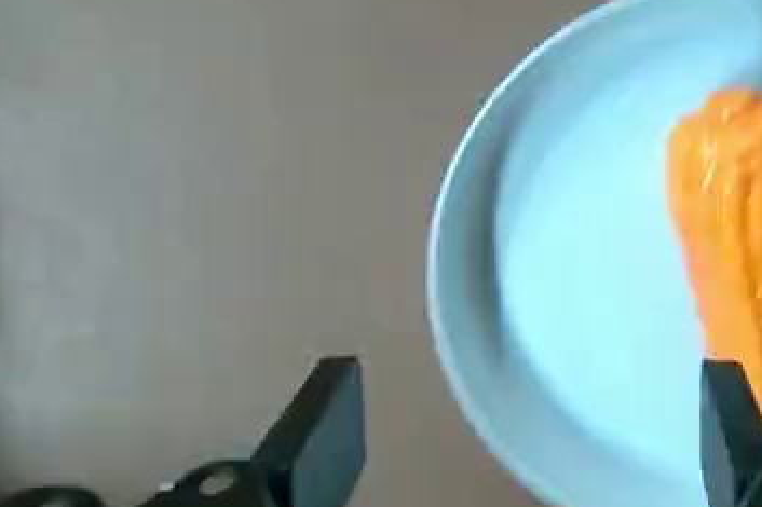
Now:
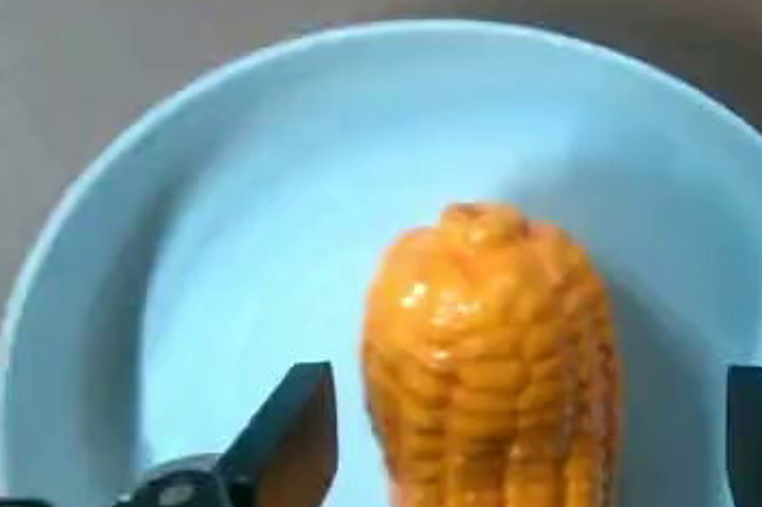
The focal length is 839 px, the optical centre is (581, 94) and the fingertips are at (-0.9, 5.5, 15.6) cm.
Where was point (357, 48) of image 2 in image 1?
[631, 8]
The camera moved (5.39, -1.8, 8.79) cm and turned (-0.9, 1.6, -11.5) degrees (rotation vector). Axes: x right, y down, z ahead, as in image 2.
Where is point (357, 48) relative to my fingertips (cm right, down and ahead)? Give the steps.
Match in image 1: (631, 8)
Lens distortion: small
With the camera's turn undone = (631, 8) rotated by (0.9, -1.6, 11.5) degrees = (625, 4)
Shift in x = 625 - 357 = 268 px
Pixels from centre = 625 - 581 = 44 px
Depth = (focal length × move right - pixels from centre × move ahead) / shift = (839 × 5.39 - 44 × 8.79) / 268 = (4522.21 - 386.76) / 268 = 4135.45 / 268 = 15.4 cm
Right of the camera = (x - centre x) × depth / focal length = (357 - 581) × 15.4 / 839 = -4.1 cm
Down from the camera = (y - centre y) × depth / focal length = (48 - 94) × 15.4 / 839 = -0.8 cm
From the fingertips = (right, down, depth) - fingertips = (-4.1, -0.8, 15.4) - (-0.9, 5.5, 15.6) = (-3.2, -6.3, -0.2) cm
If I closed now, would that point be between the fingertips? no
